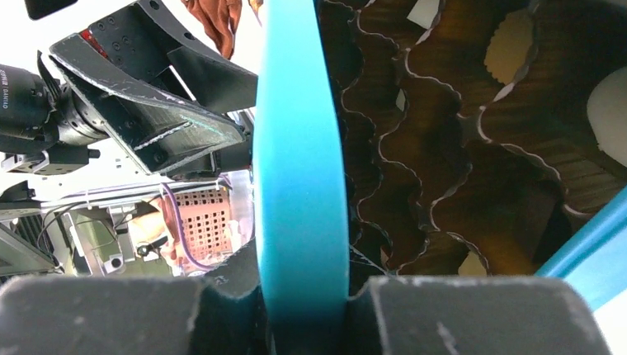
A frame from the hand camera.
In this image, the depth of the spot at pixel (x=610, y=268) is roughly 9.2 centimetres.
Depth-wise, of the spot at pixel (x=422, y=44) and the spot at pixel (x=289, y=318), the nearer is the spot at pixel (x=289, y=318).
From the viewpoint of this photo, the spot at pixel (x=326, y=303) is 6.1 centimetres away.
